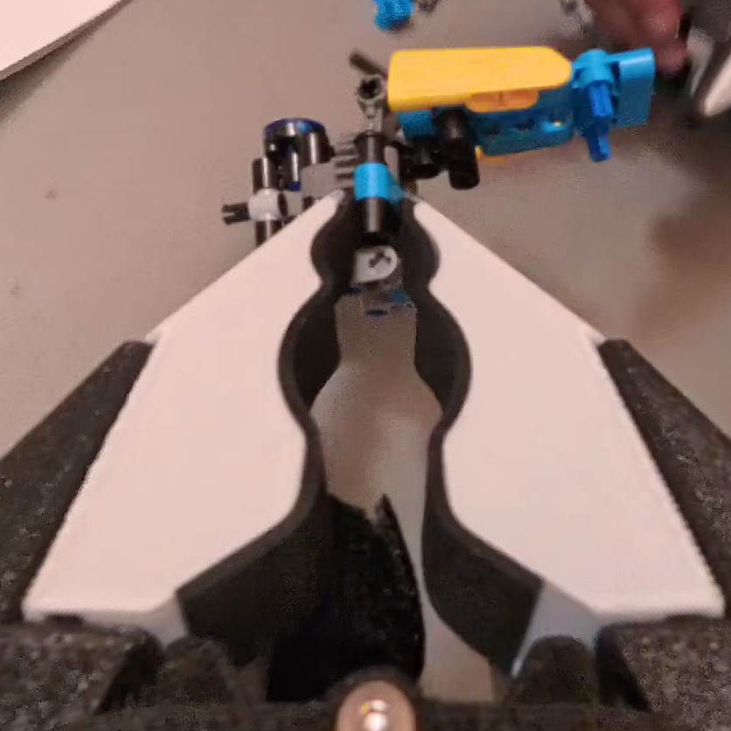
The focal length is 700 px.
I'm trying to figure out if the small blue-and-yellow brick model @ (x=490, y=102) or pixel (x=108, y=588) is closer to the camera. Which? Pixel (x=108, y=588)
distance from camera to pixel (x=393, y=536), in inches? 6.7 inches
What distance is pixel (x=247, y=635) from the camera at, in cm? 7.6 centimetres
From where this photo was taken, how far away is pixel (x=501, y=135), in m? 0.160 metres
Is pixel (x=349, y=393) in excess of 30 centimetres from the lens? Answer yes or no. No
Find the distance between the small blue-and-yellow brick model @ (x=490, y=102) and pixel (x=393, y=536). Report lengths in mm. 101 millimetres
